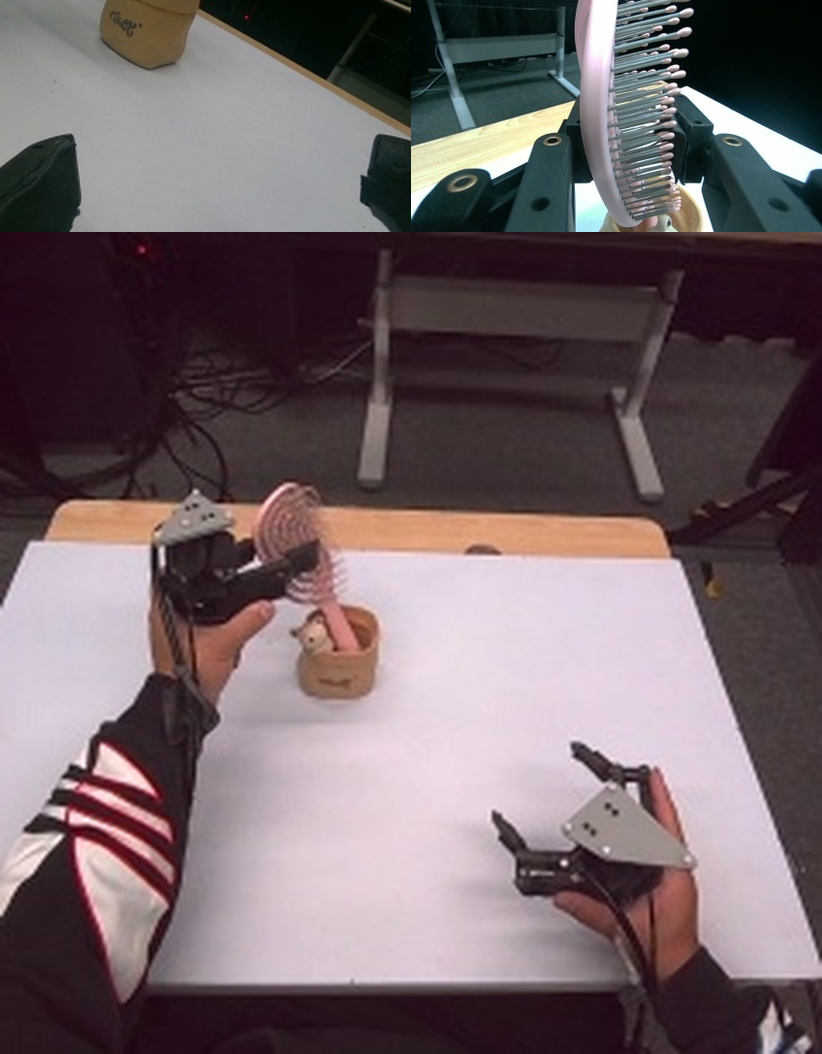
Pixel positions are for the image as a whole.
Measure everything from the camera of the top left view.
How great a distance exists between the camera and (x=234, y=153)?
0.235 meters

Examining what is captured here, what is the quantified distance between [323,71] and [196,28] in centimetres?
136.6

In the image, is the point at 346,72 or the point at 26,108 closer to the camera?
the point at 26,108

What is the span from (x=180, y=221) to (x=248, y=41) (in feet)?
1.363

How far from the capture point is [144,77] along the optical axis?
0.921ft

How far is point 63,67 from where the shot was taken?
0.251 metres

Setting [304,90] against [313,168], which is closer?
[313,168]

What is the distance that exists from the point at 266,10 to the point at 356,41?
49.3cm

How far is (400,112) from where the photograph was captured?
1.561 m

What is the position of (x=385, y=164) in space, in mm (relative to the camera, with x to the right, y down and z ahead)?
(47, 13, 84)

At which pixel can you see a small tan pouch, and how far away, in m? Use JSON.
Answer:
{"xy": [150, 21], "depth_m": 0.269}

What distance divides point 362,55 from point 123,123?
1.596 meters

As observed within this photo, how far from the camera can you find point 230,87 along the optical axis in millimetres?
323

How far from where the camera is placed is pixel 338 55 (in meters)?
1.594

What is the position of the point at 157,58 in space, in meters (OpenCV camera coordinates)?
(-0.044, -0.053, 0.291)

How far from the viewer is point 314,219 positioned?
20.5 centimetres

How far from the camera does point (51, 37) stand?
0.284 metres

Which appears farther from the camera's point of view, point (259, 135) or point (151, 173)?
point (259, 135)
